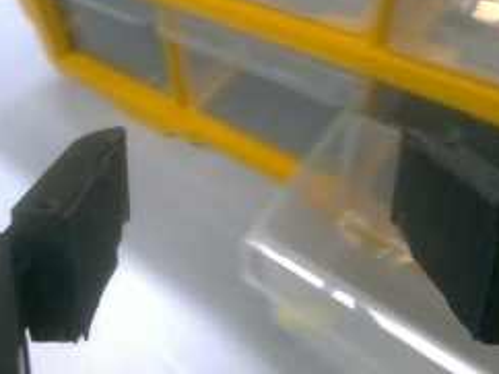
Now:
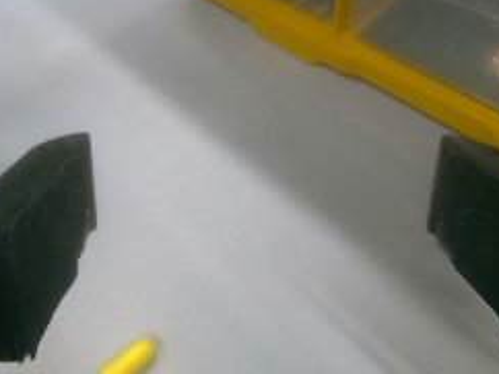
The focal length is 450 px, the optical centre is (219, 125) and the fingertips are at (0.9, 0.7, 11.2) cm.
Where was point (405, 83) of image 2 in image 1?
[238, 149]
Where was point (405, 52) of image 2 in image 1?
[235, 122]
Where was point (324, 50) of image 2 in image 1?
[173, 123]
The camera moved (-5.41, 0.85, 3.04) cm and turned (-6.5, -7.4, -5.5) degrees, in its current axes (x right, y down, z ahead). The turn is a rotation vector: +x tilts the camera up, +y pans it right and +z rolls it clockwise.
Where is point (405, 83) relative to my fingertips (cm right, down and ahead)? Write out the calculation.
Same point in image 1: (238, 149)
Lens distortion: small
Corrected for the turn = (238, 149) rotated by (6.5, 7.4, 5.5) degrees = (297, 102)
Parallax in x = 297 - 405 = -108 px
Pixels from centre = 297 - 219 = 78 px
Depth = (focal length * move right - pixels from centre * move ahead) / parallax = (450 * (-5.41) - 78 * 3.04) / (-108) = (-2434.5 - 237.12) / (-108) = -2671.62 / (-108) = 24.7 cm
Right of the camera = (x - centre x) * depth / focal length = (405 - 219) * 24.7 / 450 = 10.2 cm
Down from the camera = (y - centre y) * depth / focal length = (83 - 125) * 24.7 / 450 = -2.3 cm
Offset = (right, down, depth) - fingertips = (10.2, -2.3, 24.7) - (0.9, 0.7, 11.2) = (9.3, -3.0, 13.5) cm
Between the fingers? no
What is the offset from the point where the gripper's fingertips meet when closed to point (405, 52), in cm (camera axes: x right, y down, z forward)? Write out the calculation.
Same point in image 1: (235, 122)
Lens distortion: small
Corrected for the turn = (235, 122) rotated by (6.5, 7.4, 5.5) degrees = (297, 75)
Parallax in x = 297 - 405 = -108 px
Pixels from centre = 297 - 219 = 78 px
Depth = (focal length * move right - pixels from centre * move ahead) / parallax = (450 * (-5.41) - 78 * 3.04) / (-108) = (-2434.5 - 237.12) / (-108) = -2671.62 / (-108) = 24.7 cm
Right of the camera = (x - centre x) * depth / focal length = (405 - 219) * 24.7 / 450 = 10.2 cm
Down from the camera = (y - centre y) * depth / focal length = (52 - 125) * 24.7 / 450 = -4.0 cm
Offset = (right, down, depth) - fingertips = (10.2, -4.0, 24.7) - (0.9, 0.7, 11.2) = (9.3, -4.7, 13.5) cm
Between the fingers? no
